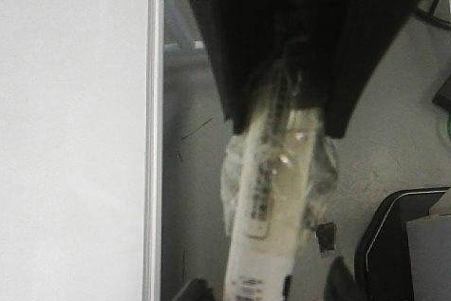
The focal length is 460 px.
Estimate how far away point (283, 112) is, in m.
0.102
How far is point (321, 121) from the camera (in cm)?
10.5
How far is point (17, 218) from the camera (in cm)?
32.4
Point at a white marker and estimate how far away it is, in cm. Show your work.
Position in the image: (284, 132)
Endpoints: (228, 259), (291, 271)
Apparent span = √((291 − 228)² + (271 − 259)²) = 64 px
Actual span ≈ 1.5 cm
Distance = focal length × actual span / apparent span = 460 × 1.5 / 64 = 10.8 cm
